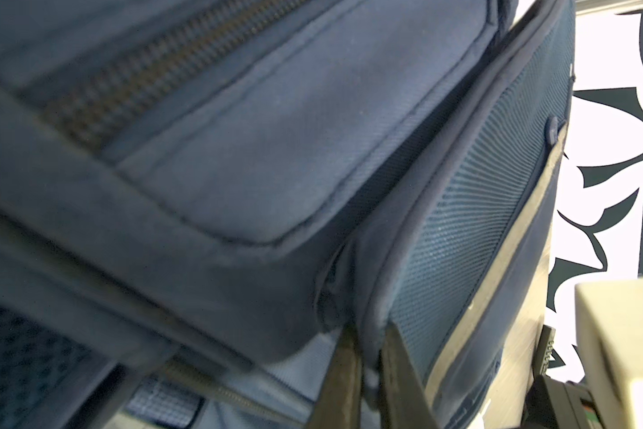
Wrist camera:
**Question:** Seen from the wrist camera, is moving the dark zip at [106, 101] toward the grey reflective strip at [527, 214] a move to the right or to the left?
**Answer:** right

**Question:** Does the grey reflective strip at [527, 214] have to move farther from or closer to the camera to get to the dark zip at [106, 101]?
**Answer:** closer

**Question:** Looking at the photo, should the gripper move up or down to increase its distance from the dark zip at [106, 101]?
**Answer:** down

